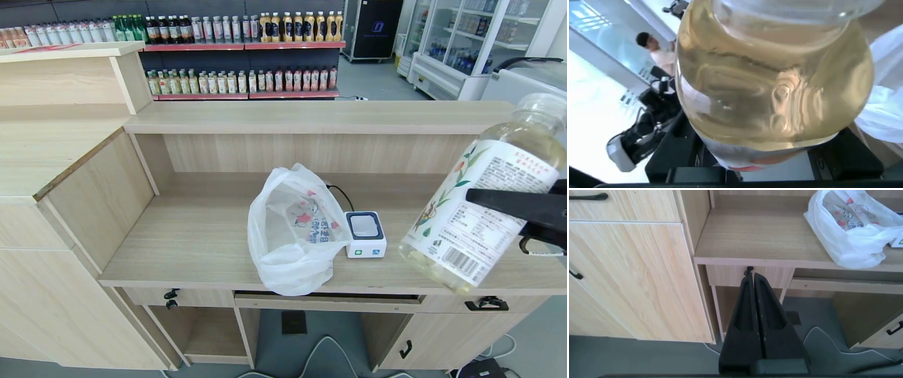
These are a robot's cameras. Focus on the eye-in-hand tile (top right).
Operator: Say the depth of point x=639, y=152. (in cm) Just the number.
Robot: 59.9
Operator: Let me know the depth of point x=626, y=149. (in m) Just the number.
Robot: 0.596
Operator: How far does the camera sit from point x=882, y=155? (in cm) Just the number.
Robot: 82.1
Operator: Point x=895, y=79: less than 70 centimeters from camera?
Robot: Yes
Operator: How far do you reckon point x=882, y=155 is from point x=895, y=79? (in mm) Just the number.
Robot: 647
